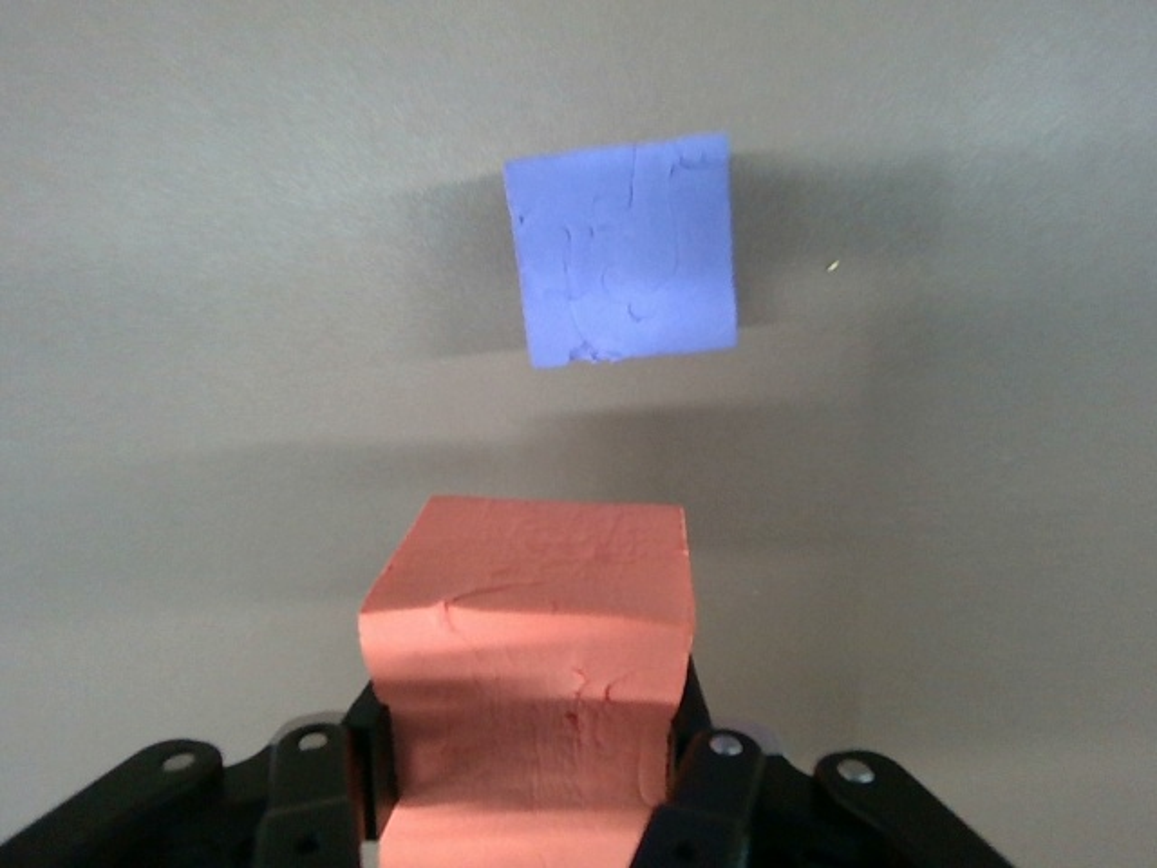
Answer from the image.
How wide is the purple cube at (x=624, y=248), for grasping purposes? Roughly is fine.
6 cm
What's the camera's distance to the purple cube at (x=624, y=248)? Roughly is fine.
20 cm
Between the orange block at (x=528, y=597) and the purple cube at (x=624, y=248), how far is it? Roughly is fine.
11 cm
